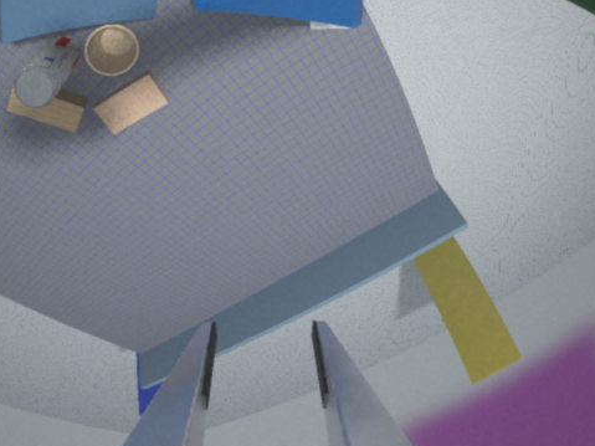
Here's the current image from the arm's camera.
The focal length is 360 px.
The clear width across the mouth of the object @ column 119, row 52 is 6.4 cm.
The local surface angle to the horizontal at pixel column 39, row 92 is 0 deg.
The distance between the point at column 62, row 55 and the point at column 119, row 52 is 9.4 cm.
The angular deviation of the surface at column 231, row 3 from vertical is 44 deg.
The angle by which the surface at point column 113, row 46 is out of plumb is 89 deg.
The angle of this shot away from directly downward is 48 deg.
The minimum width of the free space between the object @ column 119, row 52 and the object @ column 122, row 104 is 3.5 cm.
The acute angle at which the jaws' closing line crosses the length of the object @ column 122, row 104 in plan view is 22 deg.
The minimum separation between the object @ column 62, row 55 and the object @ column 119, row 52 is 1.8 cm.
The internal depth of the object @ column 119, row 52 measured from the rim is 4.7 cm.
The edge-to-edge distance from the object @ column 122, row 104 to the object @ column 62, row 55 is 6.9 cm.
